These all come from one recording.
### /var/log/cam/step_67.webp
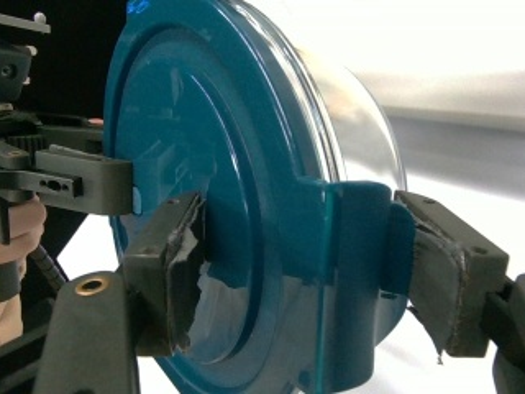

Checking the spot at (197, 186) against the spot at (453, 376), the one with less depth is the spot at (197, 186).
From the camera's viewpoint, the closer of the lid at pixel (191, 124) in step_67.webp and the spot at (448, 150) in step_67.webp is the lid at pixel (191, 124) in step_67.webp.
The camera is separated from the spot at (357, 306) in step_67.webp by 70mm.
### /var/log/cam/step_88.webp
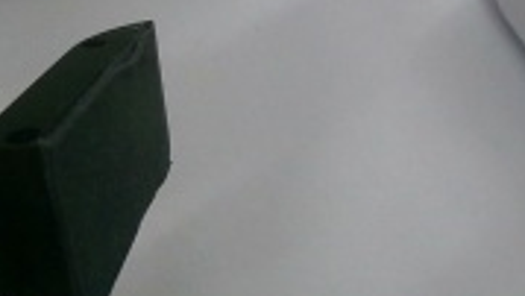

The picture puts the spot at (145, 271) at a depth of 161mm.
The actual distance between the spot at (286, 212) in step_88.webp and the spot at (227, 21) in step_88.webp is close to 58mm.
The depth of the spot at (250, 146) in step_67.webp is 79mm.
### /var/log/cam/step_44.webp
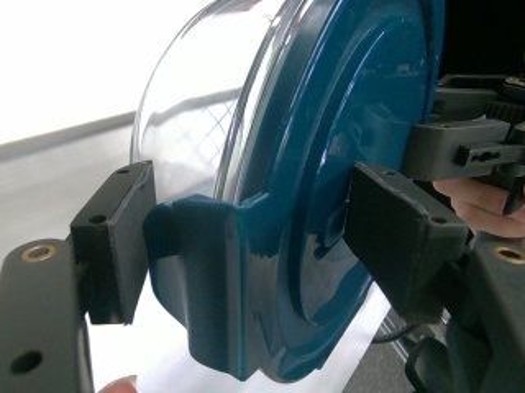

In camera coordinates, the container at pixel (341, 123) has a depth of 97mm.
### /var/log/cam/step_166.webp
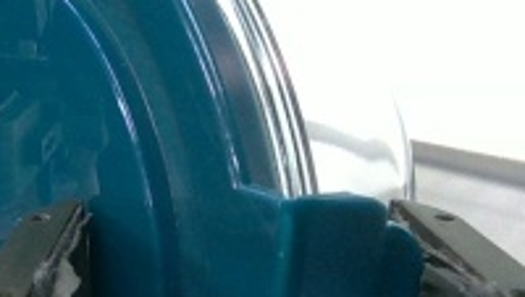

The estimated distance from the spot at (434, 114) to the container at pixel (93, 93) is 389mm.
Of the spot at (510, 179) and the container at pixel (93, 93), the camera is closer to the container at pixel (93, 93).
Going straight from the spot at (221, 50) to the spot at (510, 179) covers 347mm.
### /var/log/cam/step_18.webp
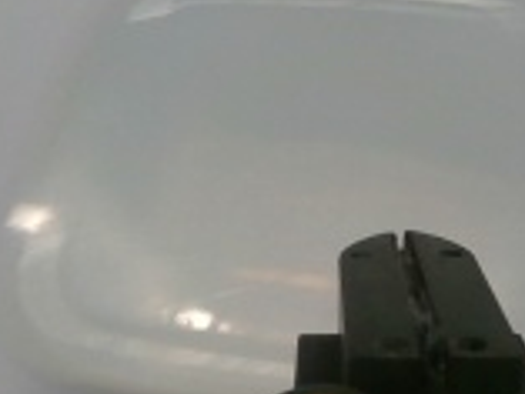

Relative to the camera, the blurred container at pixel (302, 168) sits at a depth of 236mm.
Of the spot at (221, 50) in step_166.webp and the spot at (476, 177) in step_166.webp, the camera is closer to the spot at (221, 50) in step_166.webp.
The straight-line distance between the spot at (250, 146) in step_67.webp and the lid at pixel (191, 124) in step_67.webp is 28mm.
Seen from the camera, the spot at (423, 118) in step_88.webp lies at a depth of 188mm.
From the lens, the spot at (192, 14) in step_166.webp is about 75mm away.
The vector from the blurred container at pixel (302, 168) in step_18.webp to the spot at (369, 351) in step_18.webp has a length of 160mm.
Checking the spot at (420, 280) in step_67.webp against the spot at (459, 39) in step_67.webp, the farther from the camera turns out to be the spot at (459, 39) in step_67.webp.
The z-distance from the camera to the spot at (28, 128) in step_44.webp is 324mm.
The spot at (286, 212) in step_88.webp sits 171mm from the camera.
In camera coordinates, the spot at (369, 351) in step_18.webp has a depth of 79mm.
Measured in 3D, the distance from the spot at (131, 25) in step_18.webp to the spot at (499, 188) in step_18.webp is 146mm.
